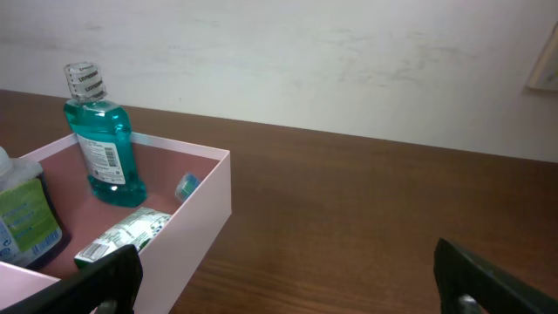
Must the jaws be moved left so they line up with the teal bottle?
Yep
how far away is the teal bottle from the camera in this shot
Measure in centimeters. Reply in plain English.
The range from the camera to the teal bottle is 29.9 centimetres.
